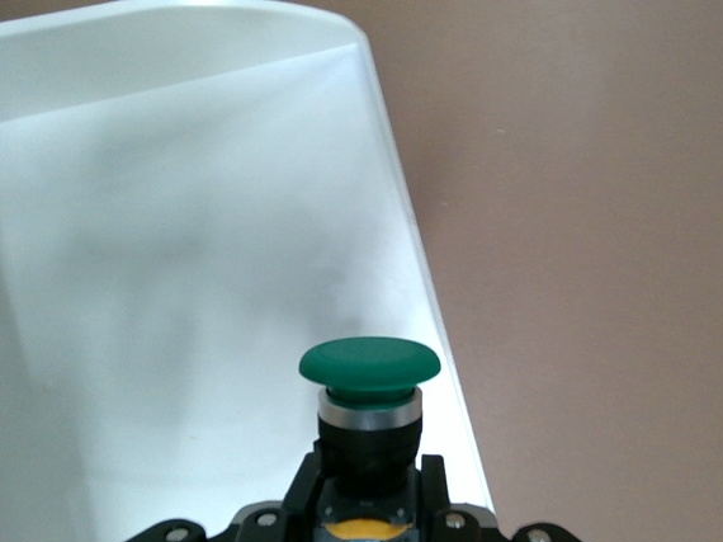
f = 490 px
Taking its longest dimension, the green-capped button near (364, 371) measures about 41 mm.
